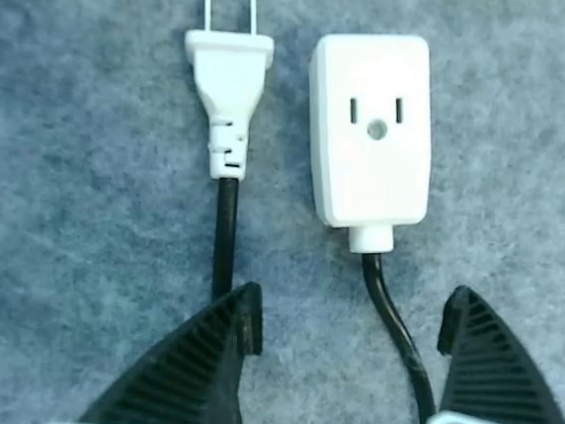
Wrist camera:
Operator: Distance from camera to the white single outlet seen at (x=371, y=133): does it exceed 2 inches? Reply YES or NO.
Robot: YES
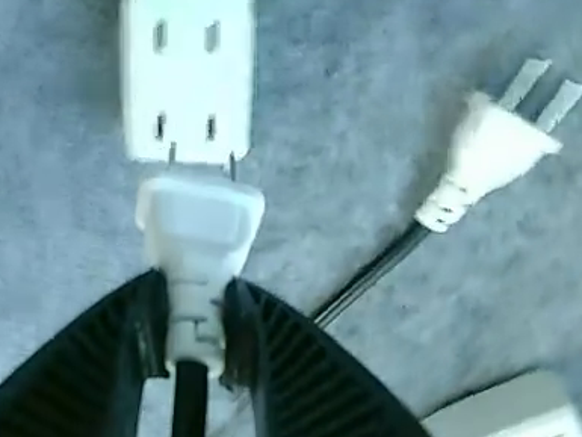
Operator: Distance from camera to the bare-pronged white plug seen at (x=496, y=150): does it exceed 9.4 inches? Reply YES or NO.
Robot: NO
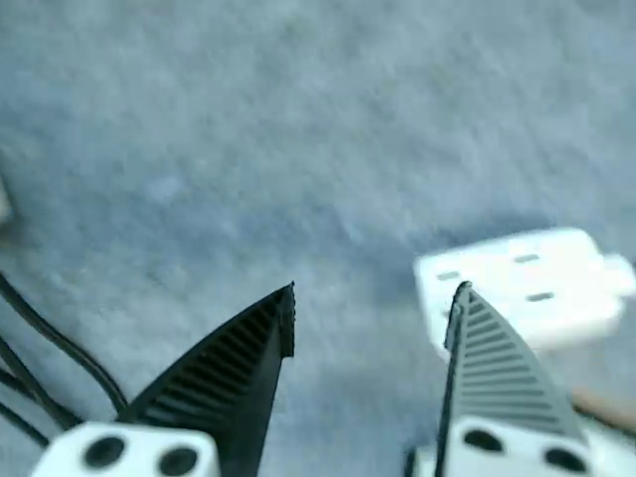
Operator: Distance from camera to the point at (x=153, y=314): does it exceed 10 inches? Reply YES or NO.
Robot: NO
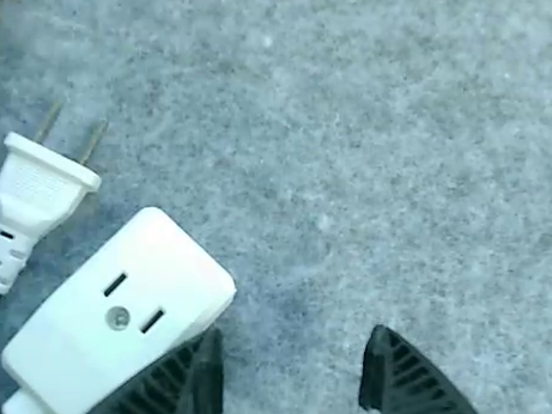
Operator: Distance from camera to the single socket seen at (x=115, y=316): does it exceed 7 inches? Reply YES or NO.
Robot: NO
